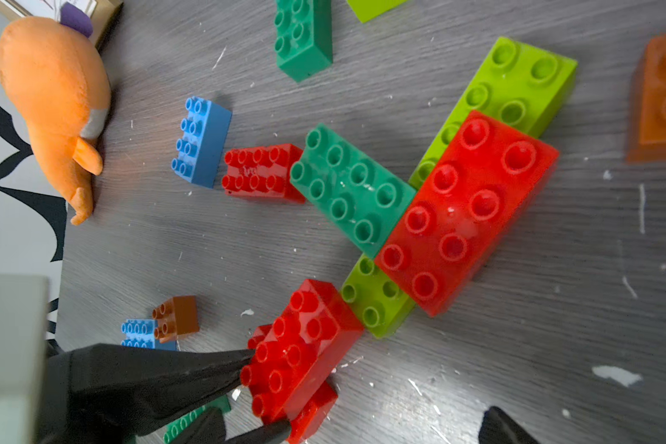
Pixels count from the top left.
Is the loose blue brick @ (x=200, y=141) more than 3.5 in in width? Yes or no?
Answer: no
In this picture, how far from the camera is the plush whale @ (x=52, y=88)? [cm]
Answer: 34.7 cm
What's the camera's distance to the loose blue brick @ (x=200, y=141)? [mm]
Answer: 236 mm
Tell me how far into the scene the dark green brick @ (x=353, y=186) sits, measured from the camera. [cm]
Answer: 13.0 cm
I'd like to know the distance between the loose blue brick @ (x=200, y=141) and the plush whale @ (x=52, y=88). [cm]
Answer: 28.6 cm
